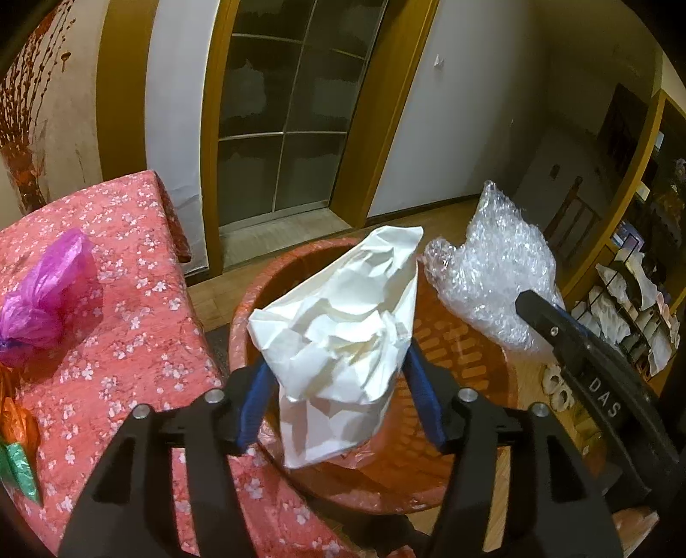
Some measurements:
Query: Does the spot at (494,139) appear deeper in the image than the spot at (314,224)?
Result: Yep
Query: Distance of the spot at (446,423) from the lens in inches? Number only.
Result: 2.6
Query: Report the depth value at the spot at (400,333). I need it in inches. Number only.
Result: 4.1
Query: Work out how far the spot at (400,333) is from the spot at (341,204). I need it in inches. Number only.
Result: 67.7
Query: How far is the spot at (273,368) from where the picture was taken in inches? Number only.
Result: 3.6
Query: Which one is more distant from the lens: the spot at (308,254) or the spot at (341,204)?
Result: spot at (341,204)
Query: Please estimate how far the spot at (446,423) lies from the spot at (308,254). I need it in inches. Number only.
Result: 9.0
